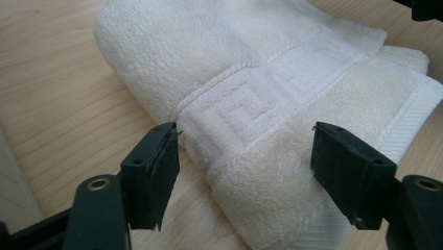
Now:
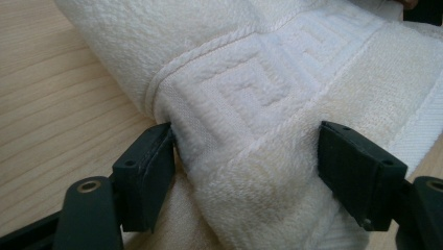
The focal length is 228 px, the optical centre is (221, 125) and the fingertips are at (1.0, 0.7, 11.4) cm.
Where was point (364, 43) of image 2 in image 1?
[340, 74]
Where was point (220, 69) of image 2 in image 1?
[219, 98]
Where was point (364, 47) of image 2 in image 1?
[339, 78]
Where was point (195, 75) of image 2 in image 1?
[201, 105]
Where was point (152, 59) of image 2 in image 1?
[172, 98]
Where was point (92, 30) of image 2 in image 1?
[133, 80]
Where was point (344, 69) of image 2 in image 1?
[322, 93]
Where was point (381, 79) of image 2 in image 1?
[356, 100]
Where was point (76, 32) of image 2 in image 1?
[119, 78]
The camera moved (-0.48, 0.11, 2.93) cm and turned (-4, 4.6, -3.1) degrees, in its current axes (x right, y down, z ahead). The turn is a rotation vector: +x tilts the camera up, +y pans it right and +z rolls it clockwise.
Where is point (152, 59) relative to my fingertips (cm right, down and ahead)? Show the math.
Same point in image 1: (172, 98)
Lens distortion: small
With the camera's turn undone = (172, 98) rotated by (4, -4.6, 3.1) degrees = (154, 78)
Parallax in y = 78 - 59 = 19 px
Pixels from centre = 78 - 125 = -47 px
Depth = (focal length * move down - pixels from centre * move ahead) / parallax = (228 * 0.11 - (-47) * 2.93) / 19 = (25.08 - (-137.71)) / 19 = 162.79 / 19 = 8.6 cm
Right of the camera = (x - centre x) * depth / focal length = (152 - 221) * 8.6 / 228 = -2.6 cm
Down from the camera = (y - centre y) * depth / focal length = (59 - 125) * 8.6 / 228 = -2.5 cm
Offset = (right, down, depth) - fingertips = (-2.6, -2.5, 8.6) - (1.0, 0.7, 11.4) = (-3.6, -3.2, -2.8) cm
Between the fingers? no
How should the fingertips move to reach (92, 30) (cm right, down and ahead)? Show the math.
Same point in image 1: (133, 80)
Lens distortion: small
With the camera's turn undone = (133, 80) rotated by (4, -4.6, 3.1) degrees = (113, 56)
Parallax in y = 56 - 30 = 26 px
Pixels from centre = 56 - 125 = -69 px
Depth = (focal length * move down - pixels from centre * move ahead) / parallax = (228 * 0.11 - (-69) * 2.93) / 26 = (25.08 - (-202.17)) / 26 = 227.25 / 26 = 8.7 cm
Right of the camera = (x - centre x) * depth / focal length = (92 - 221) * 8.7 / 228 = -4.9 cm
Down from the camera = (y - centre y) * depth / focal length = (30 - 125) * 8.7 / 228 = -3.6 cm
Offset = (right, down, depth) - fingertips = (-4.9, -3.6, 8.7) - (1.0, 0.7, 11.4) = (-5.9, -4.3, -2.7) cm
Between the fingers? no
